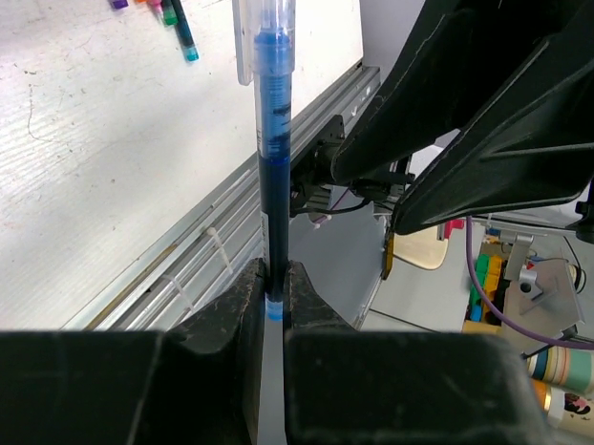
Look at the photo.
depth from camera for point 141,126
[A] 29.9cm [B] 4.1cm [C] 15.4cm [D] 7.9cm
[A] 29.9cm
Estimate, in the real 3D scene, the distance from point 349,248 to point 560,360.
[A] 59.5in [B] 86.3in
[B] 86.3in
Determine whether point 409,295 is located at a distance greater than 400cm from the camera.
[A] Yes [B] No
[B] No
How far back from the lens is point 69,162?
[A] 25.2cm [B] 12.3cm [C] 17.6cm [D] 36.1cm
[A] 25.2cm
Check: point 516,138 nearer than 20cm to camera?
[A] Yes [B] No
[A] Yes
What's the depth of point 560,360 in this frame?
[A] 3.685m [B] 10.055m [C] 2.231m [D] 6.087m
[C] 2.231m
